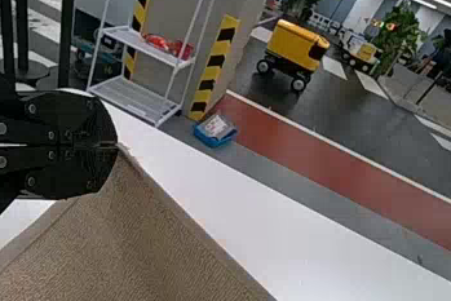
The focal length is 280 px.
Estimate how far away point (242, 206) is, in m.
0.385
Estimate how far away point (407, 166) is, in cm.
305.5
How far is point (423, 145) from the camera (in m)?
3.908
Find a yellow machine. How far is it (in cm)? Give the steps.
Pixel: (296, 49)
Endpoints: (268, 44), (316, 69)
Size in the image = sqrt((316 - 268)^2 + (69 - 44)^2) = 54 px
Actual size ≈ 71.1 cm
Depth = focal length * actual size / size in the image = 280 * 71.1 / 54 = 368.7 cm
